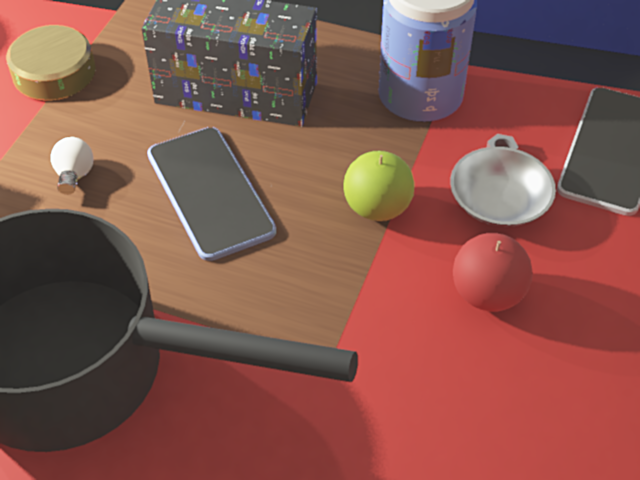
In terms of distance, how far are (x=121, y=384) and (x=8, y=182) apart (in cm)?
29.6

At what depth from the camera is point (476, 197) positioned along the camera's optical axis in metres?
0.934

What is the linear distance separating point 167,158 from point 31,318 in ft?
0.681

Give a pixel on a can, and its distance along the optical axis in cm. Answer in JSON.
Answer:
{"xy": [51, 62], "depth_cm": 100.6}

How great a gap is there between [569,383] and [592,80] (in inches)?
57.22

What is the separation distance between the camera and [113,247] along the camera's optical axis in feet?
2.674

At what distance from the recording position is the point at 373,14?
2279mm

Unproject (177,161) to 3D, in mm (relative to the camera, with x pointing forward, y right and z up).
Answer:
(957, -136, 75)

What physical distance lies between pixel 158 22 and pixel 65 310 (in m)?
0.290

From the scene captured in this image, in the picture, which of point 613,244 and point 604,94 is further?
point 604,94

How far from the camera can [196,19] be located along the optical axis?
0.950 metres

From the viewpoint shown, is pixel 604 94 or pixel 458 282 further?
pixel 604 94

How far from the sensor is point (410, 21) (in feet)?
2.984

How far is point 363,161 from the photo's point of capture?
0.892 meters

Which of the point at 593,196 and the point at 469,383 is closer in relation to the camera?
the point at 469,383

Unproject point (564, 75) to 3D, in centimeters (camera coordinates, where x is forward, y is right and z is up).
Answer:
(214.9, 52.5, 35.4)

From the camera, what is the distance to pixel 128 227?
0.916 meters

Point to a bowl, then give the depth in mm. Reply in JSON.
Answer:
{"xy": [502, 186], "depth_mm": 943}

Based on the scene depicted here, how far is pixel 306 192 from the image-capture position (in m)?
0.943
